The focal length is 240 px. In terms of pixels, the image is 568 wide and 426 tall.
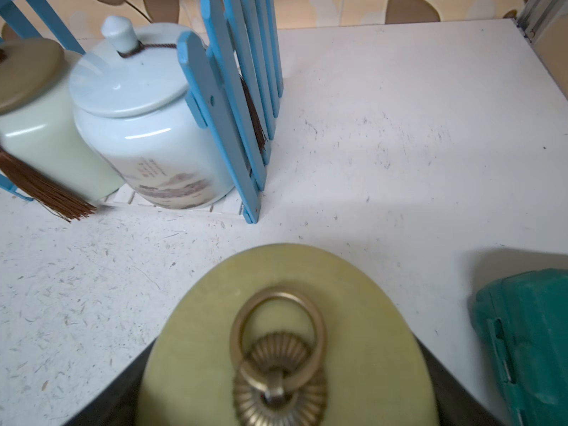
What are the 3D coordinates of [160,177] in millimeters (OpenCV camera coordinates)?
(-94, -26, 180)

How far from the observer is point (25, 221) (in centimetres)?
27.6

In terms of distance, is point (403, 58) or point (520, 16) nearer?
point (403, 58)

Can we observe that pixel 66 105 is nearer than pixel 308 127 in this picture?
Yes

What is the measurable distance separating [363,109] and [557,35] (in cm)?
35.2

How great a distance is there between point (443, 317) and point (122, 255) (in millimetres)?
311

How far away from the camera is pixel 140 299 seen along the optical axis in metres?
0.23

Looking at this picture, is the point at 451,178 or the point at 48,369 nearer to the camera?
the point at 48,369

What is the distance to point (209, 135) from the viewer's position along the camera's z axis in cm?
17.5

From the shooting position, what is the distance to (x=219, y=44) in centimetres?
14.1

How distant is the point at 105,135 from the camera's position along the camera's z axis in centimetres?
15.3

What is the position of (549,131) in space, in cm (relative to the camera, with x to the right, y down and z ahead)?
(31.4, -9.0, 28.5)

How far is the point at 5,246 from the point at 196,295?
1.113 feet

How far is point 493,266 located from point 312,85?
29.6 cm

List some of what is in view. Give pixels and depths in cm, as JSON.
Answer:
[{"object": "yellow-green canister", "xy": [288, 332], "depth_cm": 6.6}]

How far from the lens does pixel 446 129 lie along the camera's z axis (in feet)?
0.97

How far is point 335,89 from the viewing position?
34.1 centimetres

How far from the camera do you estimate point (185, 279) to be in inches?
9.21
